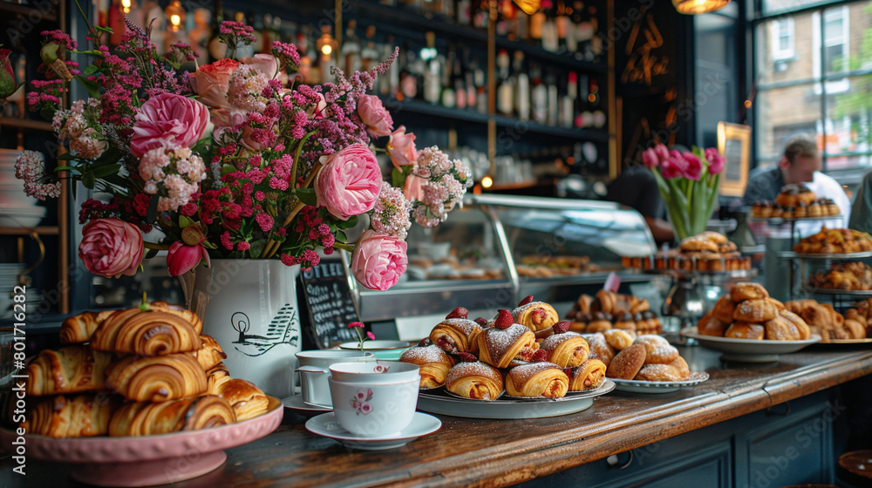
Operator: Roughly how long would you say the plate of pastries at column 507, row 366 is?
Robot: 26.6cm
Operator: Find the distance between the plate of pastries at column 507, row 366 and the camera.
Robot: 104.6cm
Operator: Does the white ceramic vase or the white saucer at column 372, row 443 sit farther from the camera?
Robot: The white ceramic vase
